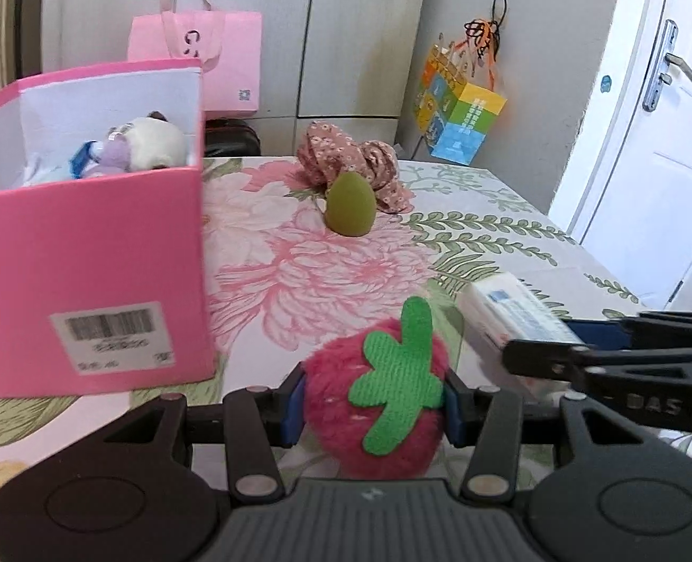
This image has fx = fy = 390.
how far is pixel <553, 156> from pixel <404, 192> in real life Approximately 0.479 meters.
camera to pixel <509, 355> distance pls Approximately 0.179 meters.
is pixel <173, 320> nearer to camera compared to pixel <404, 192>
Reply YES or NO. YES.
What's the camera's distance to pixel <285, 350>? Approximately 0.207 meters.
how far past pixel <134, 427> is pixel <170, 354>, depth-wise Approximately 0.078 meters.
How far into the scene is pixel <553, 156>, counting from the camera? Approximately 0.672 meters.
